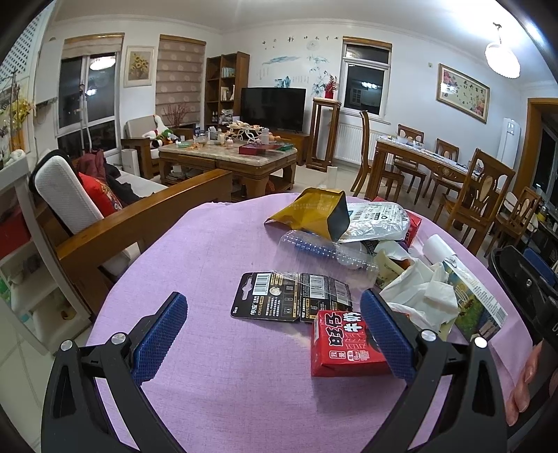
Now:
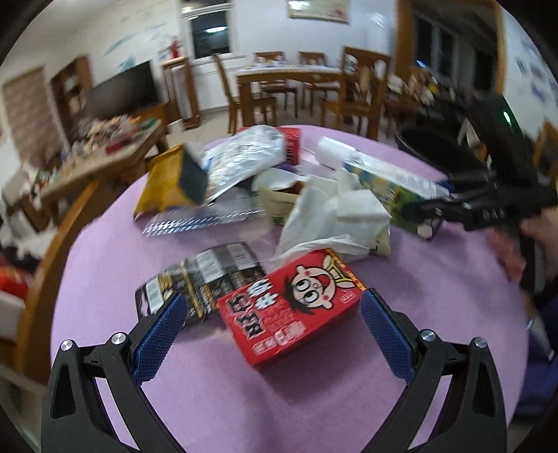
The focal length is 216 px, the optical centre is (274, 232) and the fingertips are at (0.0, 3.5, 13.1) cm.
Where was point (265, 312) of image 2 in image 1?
[348, 334]
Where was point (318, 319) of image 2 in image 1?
[380, 356]
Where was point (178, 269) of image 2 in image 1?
[291, 277]
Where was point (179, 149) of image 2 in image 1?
[339, 194]
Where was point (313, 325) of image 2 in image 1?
[374, 358]
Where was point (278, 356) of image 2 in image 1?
[338, 370]
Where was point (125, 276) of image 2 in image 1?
[239, 257]
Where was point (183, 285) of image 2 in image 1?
[291, 290]
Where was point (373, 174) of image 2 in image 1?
[460, 278]
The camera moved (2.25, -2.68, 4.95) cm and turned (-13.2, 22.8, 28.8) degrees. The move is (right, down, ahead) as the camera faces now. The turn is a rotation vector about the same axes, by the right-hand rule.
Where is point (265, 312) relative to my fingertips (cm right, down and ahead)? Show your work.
Match in image 1: (348, 334)
Lens distortion: large, but it has little effect on this depth
Without the rotation = (348, 334) rotated by (13.2, -22.8, -28.8) degrees = (283, 253)
Disparity in y = 253 − 312 = -59 px
Pixels from centre = 253 − 232 = 21 px
Depth = (focal length × move down − pixels from centre × move ahead) / disparity = (216 × (-2.68) − 21 × 4.95) / (-59) = (-578.88 − 103.95) / (-59) = -682.83 / (-59) = 11.6 cm
Right of the camera ≈ -0.5 cm
Down from the camera ≈ 4.5 cm
Offset = (right, down, depth) − fingertips = (-0.5, 4.5, 11.6) − (0.0, 3.5, 13.1) = (-0.5, 1.0, -1.5) cm
Would closing now pinch that exact spot? yes
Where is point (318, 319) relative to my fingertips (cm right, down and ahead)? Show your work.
Match in image 1: (380, 356)
Lens distortion: too large to triangulate
Depth ≈ 11.6 cm
Right of the camera ≈ 2.6 cm
Down from the camera ≈ 5.0 cm
Offset = (right, down, depth) − fingertips = (2.6, 5.0, 11.6) − (0.0, 3.5, 13.1) = (2.6, 1.5, -1.5) cm
Would closing now pinch that exact spot? maybe
